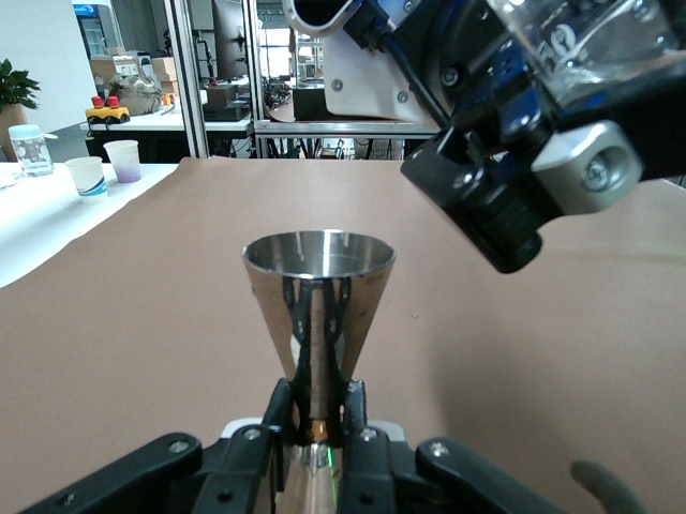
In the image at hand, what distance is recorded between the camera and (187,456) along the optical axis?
108 millimetres

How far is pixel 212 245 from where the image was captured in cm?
66.7

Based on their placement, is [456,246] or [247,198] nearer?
[456,246]

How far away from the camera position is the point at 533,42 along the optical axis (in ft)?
0.527

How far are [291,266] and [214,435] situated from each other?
265 millimetres

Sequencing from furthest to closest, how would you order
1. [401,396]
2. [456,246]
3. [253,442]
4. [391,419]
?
[456,246]
[401,396]
[391,419]
[253,442]

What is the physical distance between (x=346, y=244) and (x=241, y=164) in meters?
1.031

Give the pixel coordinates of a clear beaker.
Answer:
[584,42]

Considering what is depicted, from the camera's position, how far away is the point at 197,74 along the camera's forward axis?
103.8 centimetres

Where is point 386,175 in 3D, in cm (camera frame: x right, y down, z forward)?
(9.8, -21.1, 101.3)

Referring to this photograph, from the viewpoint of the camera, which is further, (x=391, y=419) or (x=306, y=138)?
(x=306, y=138)

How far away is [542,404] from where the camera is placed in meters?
0.375

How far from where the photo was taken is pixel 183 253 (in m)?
0.644

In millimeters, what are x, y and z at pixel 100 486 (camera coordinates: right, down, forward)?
(-57, 52, 95)

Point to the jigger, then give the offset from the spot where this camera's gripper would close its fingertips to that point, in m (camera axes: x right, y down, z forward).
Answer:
(317, 304), offset (0.003, -0.051, -0.052)

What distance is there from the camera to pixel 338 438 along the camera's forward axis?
0.139 m

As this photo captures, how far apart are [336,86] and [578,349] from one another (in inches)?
14.93

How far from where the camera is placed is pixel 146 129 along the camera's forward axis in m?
1.655

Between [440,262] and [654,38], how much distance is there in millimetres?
475
